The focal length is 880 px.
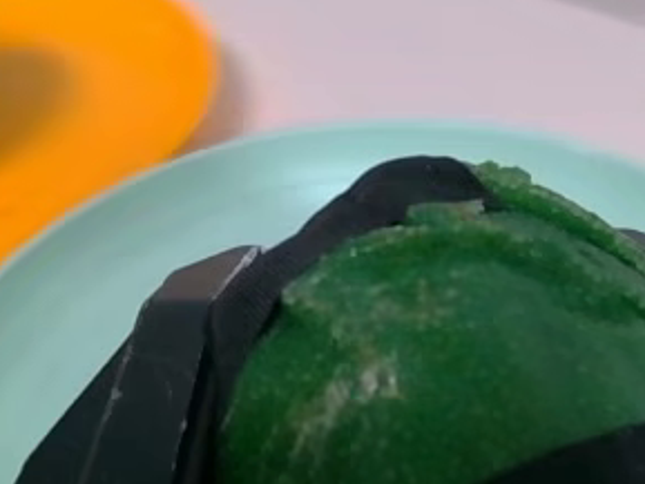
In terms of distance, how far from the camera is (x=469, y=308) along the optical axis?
2.54 inches

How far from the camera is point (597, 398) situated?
0.061 m

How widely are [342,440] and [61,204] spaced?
20.3 centimetres

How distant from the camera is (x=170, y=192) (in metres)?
0.231

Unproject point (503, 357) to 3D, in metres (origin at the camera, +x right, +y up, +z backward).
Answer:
(0.013, -0.008, -0.062)

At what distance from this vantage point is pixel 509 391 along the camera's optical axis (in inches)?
2.39

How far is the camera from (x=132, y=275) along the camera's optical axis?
0.218m

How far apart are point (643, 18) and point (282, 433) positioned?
1.058 feet

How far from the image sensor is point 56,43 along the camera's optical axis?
0.324 m

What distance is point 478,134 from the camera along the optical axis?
231 mm

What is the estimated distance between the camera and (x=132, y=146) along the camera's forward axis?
266 millimetres

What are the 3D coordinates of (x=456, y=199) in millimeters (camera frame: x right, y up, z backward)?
(12, 4, -77)

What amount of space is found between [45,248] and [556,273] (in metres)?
0.163

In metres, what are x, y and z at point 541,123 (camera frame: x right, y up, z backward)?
(0.070, 0.038, -0.281)

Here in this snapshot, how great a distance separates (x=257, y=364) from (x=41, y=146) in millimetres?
228

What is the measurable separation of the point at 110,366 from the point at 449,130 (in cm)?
17.4

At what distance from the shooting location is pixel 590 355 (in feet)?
0.208
